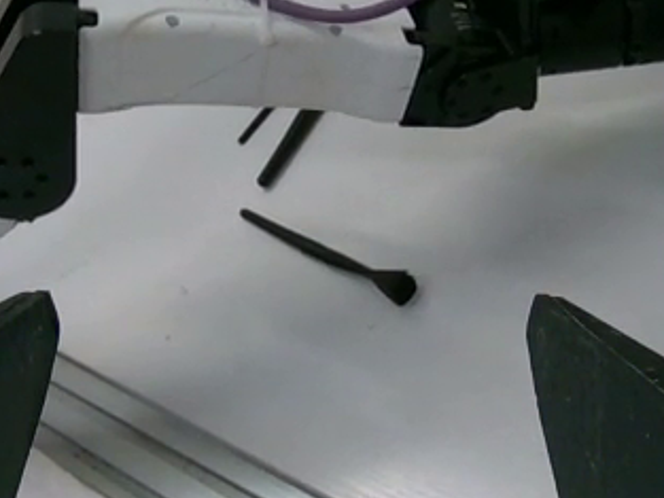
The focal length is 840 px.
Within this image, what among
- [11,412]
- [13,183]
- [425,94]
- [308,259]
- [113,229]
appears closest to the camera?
[11,412]

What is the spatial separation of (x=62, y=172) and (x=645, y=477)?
0.38 meters

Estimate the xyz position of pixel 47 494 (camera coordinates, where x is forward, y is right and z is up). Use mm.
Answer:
(570, -193, -167)

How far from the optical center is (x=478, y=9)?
0.45 meters

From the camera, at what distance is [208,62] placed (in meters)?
0.41

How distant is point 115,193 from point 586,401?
0.66 meters

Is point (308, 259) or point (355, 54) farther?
point (308, 259)

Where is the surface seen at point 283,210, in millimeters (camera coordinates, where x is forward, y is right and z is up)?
(642, -38, 30)

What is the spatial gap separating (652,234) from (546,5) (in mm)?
165

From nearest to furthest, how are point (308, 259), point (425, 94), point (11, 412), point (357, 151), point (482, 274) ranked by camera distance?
point (11, 412) → point (425, 94) → point (482, 274) → point (308, 259) → point (357, 151)

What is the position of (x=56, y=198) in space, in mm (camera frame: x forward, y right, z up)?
(435, -145, 27)

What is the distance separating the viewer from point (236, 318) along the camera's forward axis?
1.970 feet

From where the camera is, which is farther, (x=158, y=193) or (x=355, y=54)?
(x=158, y=193)

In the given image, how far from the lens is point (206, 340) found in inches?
23.58

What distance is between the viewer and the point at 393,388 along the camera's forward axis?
1.701 feet

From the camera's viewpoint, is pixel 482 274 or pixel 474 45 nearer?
pixel 474 45

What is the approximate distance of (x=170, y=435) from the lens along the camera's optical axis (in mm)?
567

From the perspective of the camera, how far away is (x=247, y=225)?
0.65 m

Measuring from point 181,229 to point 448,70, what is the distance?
0.31 m

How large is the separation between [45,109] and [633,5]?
0.997 ft

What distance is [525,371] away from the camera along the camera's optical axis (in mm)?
491

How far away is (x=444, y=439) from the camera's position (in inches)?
19.20

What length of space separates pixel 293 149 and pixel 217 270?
119 mm
